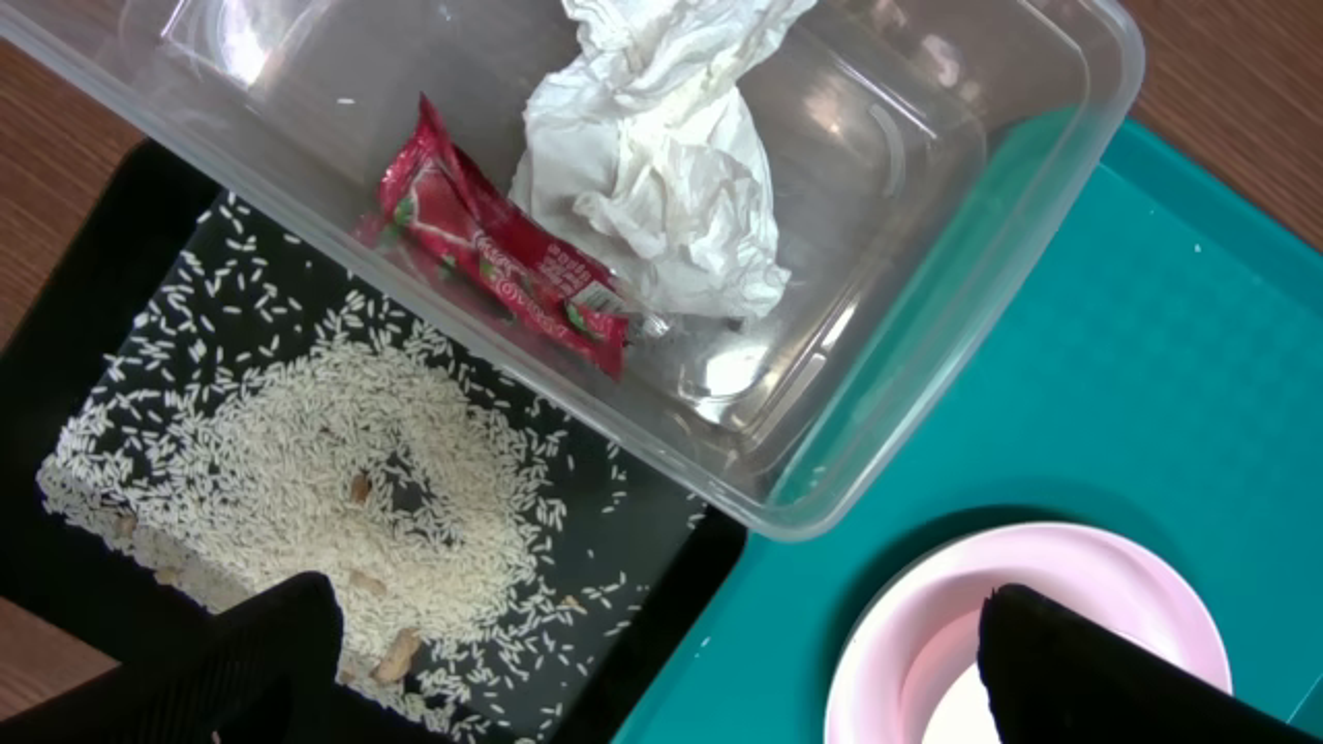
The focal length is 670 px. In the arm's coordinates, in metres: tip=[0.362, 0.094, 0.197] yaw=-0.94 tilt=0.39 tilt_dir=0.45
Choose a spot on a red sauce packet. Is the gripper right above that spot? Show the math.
Red sauce packet: at (443, 203)
Spot straight below the gripper: (635, 462)
Gap right in the picture ≈ -0.072 m
Gap up in the picture ≈ 0.086 m
Picture right, in the arm's axes = (cos(yaw), sin(yaw)) = (cos(-0.94), sin(-0.94)) = (0.590, -0.808)
Picture up, in the arm's axes = (-sin(yaw), cos(yaw)) = (0.808, 0.590)
Move = gap right × picture right + gap up × picture up = -0.072 × (0.590, -0.808) + 0.086 × (0.808, 0.590) = (0.027, 0.109) m
New position = tip + move = (0.362, 0.094) + (0.027, 0.109) = (0.389, 0.203) m
Distance to move = √(0.027² + 0.109²) = 0.112 m
Lined up (within 0.02 m)? 0.112 ≥ 0.02, so no
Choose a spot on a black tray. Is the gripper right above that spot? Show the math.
Black tray: at (79, 585)
Spot straight below the gripper: (635, 462)
Gap right in the picture ≈ -0.235 m
Gap up in the picture ≈ -0.073 m
Picture right, in the arm's axes = (cos(yaw), sin(yaw)) = (cos(-0.94), sin(-0.94)) = (0.590, -0.808)
Picture up, in the arm's axes = (-sin(yaw), cos(yaw)) = (0.808, 0.590)
Move = gap right × picture right + gap up × picture up = -0.235 × (0.590, -0.808) + (-0.073) × (0.808, 0.590) = (-0.198, 0.147) m
New position = tip + move = (0.362, 0.094) + (-0.198, 0.147) = (0.164, 0.241) m
Distance to move = √((-0.198)² + 0.147²) = 0.247 m
Lined up (within 0.02 m)? 0.247 ≥ 0.02, so no
